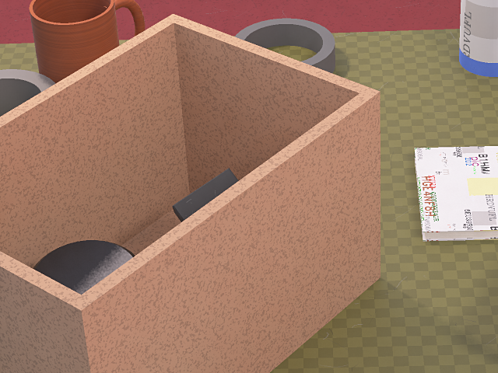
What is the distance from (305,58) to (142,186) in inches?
11.88

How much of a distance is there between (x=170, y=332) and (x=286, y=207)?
0.125m

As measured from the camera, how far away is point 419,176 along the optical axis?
126.5cm

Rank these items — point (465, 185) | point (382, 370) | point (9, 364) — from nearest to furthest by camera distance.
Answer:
point (9, 364) < point (382, 370) < point (465, 185)

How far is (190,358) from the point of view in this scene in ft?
3.293

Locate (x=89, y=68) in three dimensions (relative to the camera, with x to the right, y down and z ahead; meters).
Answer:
(-0.119, -0.088, 1.123)

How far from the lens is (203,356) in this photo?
1.015m

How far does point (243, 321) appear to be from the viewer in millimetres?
1039

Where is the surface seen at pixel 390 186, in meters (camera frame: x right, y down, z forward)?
(0.119, 0.000, 1.272)

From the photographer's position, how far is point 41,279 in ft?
3.020

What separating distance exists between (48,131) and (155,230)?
166 millimetres

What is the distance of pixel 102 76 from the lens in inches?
44.46

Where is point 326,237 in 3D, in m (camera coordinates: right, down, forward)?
(0.056, 0.037, 1.088)

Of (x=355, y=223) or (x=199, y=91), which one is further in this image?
(x=199, y=91)

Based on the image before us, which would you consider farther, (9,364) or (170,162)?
(170,162)

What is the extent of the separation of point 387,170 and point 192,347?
35.1cm

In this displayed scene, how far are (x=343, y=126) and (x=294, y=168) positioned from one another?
2.17 inches

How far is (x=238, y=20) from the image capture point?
2.906m

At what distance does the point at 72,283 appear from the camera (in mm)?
1076

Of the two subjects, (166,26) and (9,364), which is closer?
(9,364)

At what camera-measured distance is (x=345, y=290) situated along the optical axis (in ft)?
3.733

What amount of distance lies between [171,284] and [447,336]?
255 millimetres

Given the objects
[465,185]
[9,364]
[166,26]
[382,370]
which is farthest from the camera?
[465,185]
